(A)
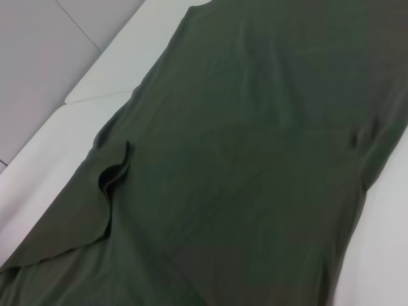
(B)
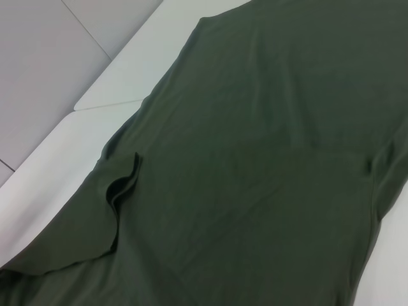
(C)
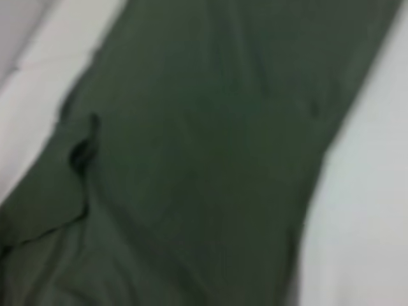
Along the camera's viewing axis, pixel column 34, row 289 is four hundred sixty-four millimetres out.
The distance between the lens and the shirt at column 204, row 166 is four hundred five millimetres.
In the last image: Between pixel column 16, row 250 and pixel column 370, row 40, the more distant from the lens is pixel column 16, row 250.
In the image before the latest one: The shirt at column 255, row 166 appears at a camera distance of four hundred twenty-four millimetres.
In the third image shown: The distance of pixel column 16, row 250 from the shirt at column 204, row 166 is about three hundred seven millimetres.
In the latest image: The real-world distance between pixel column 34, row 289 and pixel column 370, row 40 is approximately four hundred sixty-one millimetres.
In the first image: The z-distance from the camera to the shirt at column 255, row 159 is four hundred six millimetres.
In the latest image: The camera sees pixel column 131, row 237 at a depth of four hundred fourteen millimetres.
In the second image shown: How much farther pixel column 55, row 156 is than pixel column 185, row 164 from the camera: three hundred eleven millimetres.
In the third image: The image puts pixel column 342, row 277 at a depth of two hundred seventy-eight millimetres.
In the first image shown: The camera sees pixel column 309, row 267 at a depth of two hundred ninety millimetres.
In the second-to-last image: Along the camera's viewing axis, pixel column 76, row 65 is one thousand fourteen millimetres out.
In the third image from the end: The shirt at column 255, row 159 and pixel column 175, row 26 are five hundred sixty millimetres apart.
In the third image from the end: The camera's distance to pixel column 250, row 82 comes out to five hundred eighteen millimetres.
